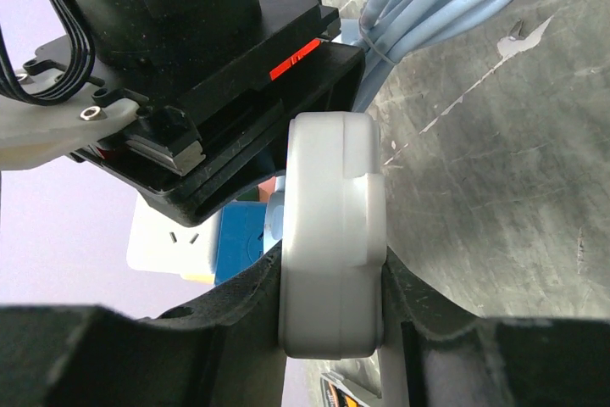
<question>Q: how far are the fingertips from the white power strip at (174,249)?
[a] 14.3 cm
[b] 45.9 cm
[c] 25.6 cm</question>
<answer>[a]</answer>
